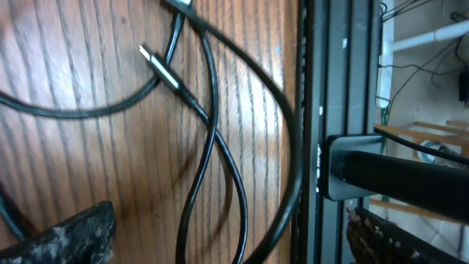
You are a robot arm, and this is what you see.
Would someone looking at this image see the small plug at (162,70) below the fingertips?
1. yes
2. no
2. no
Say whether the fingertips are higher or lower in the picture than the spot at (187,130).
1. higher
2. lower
2. lower
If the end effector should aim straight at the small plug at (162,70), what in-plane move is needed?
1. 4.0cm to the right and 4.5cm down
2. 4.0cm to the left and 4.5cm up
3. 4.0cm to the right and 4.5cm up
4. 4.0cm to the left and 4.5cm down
2. 4.0cm to the left and 4.5cm up
